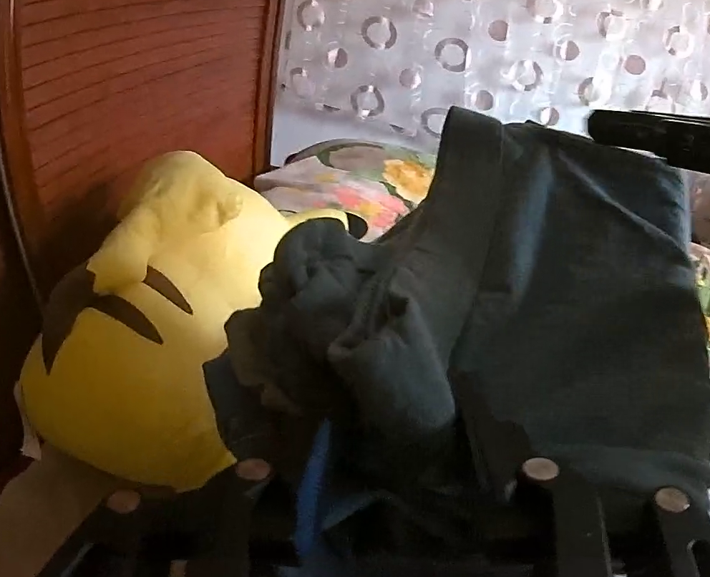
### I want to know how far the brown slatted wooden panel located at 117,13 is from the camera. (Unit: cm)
Maybe 42.9cm.

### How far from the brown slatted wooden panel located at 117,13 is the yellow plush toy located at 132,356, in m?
I'd say 0.447m.

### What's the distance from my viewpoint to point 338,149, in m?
Its depth is about 1.142m.

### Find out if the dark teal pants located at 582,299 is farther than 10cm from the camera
yes

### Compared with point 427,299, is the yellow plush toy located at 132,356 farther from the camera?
yes

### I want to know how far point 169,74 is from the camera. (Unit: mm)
Approximately 597mm.

